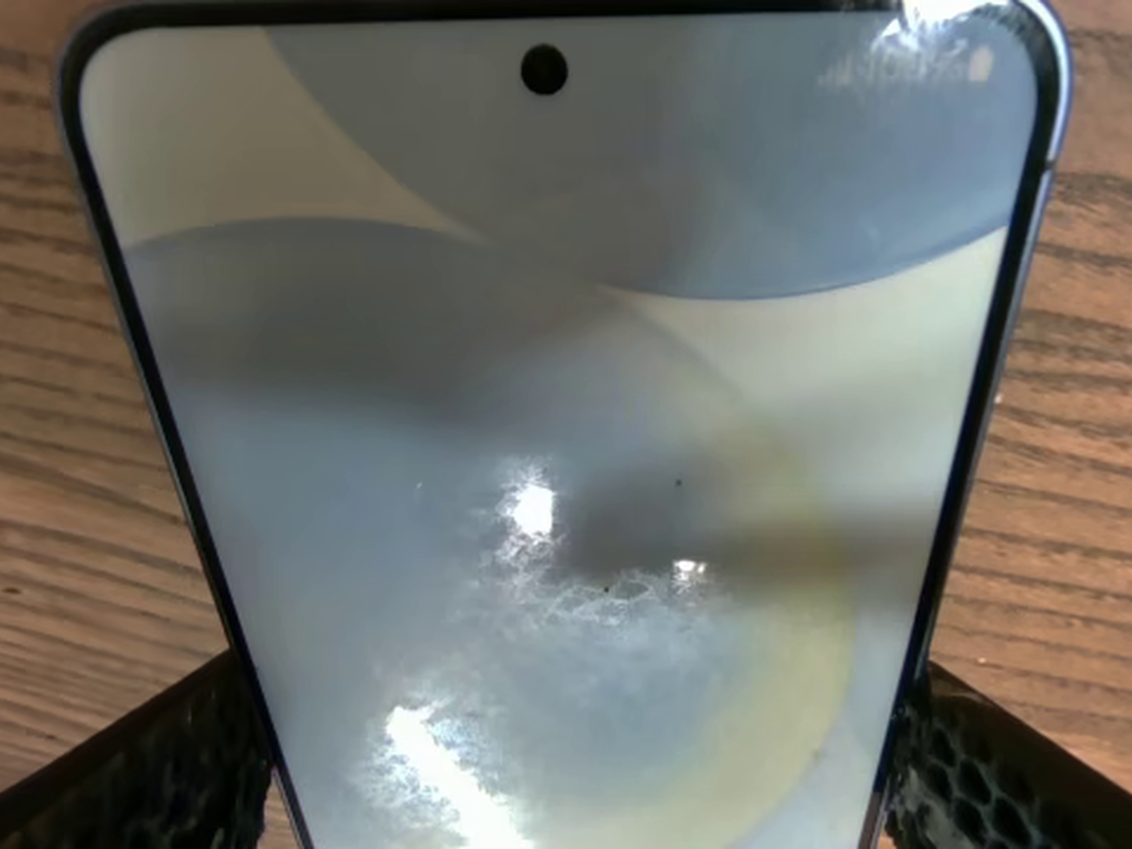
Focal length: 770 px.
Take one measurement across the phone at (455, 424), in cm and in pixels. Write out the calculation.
True size: about 7.7 cm
Opposite edges: (159, 424), (984, 424)
Size in the image = 984 - 159 = 825 px
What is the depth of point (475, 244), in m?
0.063
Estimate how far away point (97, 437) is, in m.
0.111
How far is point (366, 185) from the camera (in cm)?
6.1
